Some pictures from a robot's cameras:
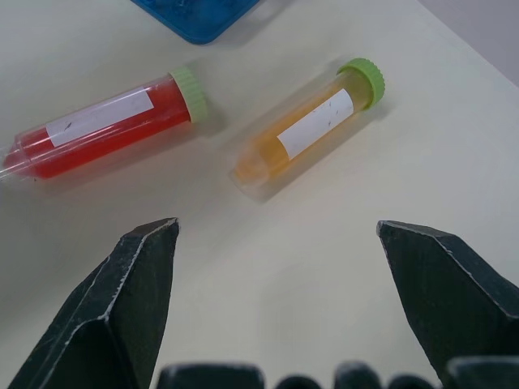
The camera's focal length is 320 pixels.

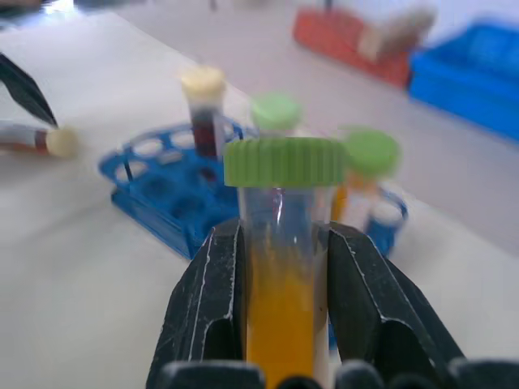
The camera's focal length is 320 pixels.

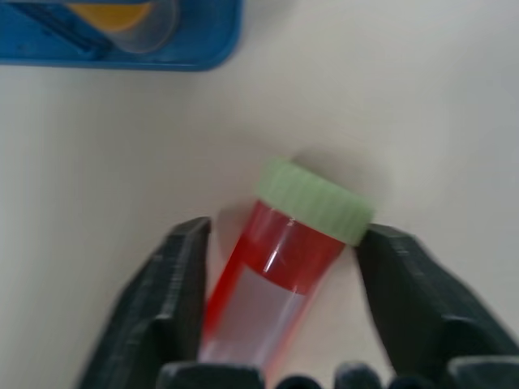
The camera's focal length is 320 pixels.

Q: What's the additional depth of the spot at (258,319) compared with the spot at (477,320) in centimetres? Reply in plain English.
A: My estimate is 3.2 cm.
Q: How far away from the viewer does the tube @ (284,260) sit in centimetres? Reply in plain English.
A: The tube @ (284,260) sits about 9.2 cm away.
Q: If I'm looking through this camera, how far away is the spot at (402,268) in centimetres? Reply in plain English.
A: Depth: 7.2 cm.
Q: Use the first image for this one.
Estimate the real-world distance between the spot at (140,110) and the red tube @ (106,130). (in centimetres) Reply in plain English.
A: I get 2.2 cm.
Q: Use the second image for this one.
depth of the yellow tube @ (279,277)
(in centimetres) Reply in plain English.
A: Estimated at 8.0 cm.
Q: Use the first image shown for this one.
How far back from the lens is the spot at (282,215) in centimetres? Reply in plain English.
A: Close to 20.8 cm.
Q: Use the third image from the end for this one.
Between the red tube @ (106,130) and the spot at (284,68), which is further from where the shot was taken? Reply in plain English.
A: The spot at (284,68) is deeper.
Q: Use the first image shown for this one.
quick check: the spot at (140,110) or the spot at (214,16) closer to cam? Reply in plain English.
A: The nearer one is the spot at (140,110).
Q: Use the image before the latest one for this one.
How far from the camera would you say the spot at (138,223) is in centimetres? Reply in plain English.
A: 29.8 cm or so.
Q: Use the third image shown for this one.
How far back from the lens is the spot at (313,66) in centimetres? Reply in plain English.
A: That's 12.1 cm.
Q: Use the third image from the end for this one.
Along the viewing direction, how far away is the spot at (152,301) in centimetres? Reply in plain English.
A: Around 7.5 cm.
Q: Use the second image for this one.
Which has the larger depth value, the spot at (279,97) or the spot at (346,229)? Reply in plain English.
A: The spot at (279,97) is the farther one.
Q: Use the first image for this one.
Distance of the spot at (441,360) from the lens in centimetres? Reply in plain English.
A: Estimated at 7.1 cm.
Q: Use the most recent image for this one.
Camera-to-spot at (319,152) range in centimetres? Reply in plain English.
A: That's 12.0 cm.
